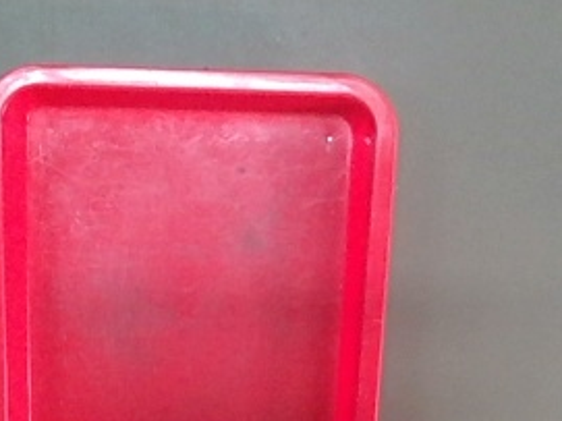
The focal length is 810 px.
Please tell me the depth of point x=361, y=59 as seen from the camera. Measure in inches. ~21.6 in
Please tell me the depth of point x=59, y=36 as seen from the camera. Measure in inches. ~21.0 in
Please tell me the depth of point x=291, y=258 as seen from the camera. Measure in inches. ~21.8 in
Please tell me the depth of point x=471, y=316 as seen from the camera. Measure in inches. ~22.4 in
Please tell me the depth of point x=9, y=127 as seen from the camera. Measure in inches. ~20.3 in
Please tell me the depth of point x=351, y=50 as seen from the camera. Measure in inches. ~21.6 in
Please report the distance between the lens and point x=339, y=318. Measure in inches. ~22.0 in
